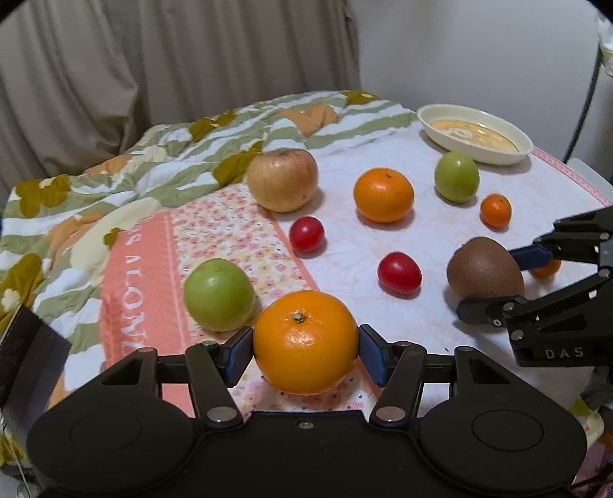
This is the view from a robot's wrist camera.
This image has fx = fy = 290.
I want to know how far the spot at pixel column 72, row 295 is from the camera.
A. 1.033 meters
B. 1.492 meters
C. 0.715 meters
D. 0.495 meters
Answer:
D
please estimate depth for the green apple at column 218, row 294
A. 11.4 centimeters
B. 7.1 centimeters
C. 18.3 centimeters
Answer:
C
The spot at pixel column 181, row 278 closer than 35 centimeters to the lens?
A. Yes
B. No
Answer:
A
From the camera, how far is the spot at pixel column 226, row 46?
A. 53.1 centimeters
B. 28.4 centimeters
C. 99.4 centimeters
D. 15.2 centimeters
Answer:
C
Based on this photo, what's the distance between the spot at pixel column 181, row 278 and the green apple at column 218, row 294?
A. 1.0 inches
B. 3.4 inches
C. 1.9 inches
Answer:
B
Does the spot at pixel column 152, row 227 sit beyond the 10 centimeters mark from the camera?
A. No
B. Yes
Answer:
B
